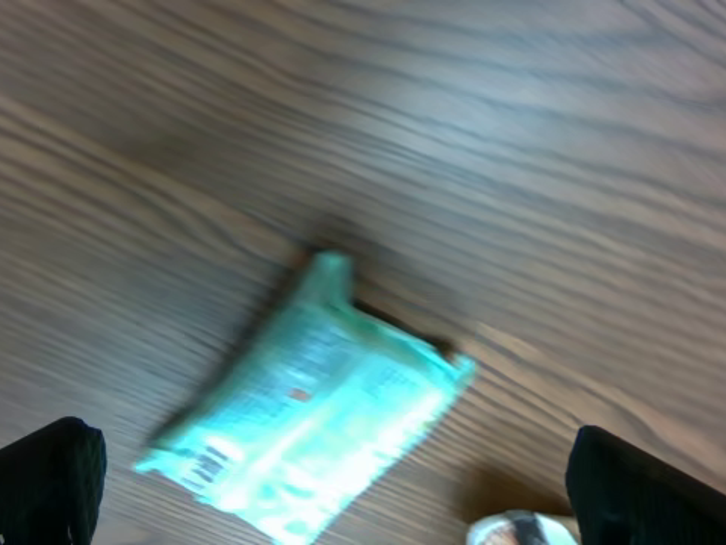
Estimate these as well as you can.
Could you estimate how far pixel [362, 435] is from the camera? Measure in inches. About 7.3 inches
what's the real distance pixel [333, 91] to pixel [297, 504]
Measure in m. About 0.162 meters
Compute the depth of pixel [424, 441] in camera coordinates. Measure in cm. About 21.9 centimeters
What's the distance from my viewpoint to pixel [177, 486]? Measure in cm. About 21.9 centimeters
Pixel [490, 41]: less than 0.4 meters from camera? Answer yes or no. Yes
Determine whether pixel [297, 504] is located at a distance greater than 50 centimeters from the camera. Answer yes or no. No
